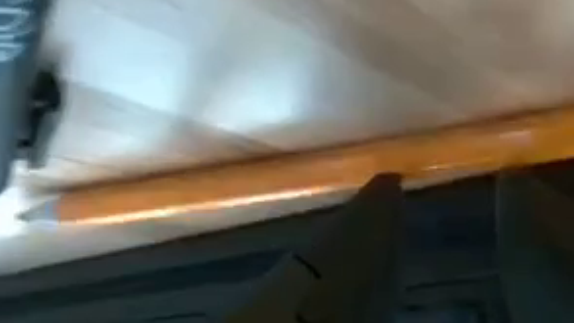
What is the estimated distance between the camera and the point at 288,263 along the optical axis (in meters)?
0.075

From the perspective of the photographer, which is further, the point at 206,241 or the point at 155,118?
the point at 206,241

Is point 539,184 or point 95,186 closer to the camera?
point 539,184

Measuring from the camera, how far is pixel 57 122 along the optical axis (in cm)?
10.2

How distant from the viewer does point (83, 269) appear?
7.24 inches

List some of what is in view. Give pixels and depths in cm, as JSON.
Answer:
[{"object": "orange pencil", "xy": [565, 136], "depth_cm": 9.8}]

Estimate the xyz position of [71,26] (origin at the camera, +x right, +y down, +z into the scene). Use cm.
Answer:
(-2.4, -1.6, 7.6)

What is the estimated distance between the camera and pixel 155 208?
0.130 m

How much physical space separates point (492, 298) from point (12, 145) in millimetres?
90

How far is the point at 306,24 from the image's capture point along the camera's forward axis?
74 mm

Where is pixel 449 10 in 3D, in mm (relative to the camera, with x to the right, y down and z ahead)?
(18, -17, 70)

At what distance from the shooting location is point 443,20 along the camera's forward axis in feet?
0.235

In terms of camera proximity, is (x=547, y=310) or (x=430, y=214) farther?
(x=430, y=214)

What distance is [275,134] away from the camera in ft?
0.355

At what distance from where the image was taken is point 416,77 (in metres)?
0.087

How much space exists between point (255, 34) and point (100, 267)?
12.0cm

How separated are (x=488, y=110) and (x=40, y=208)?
0.095 meters

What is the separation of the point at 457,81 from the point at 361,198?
0.022 metres
